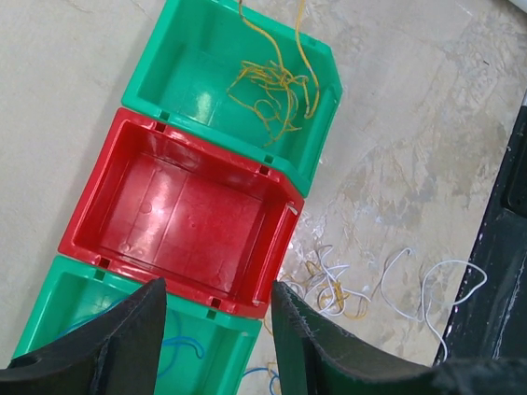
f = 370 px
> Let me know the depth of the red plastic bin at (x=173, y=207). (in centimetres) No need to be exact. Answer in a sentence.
The camera is 36 centimetres from the red plastic bin.
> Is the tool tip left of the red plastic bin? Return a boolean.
false
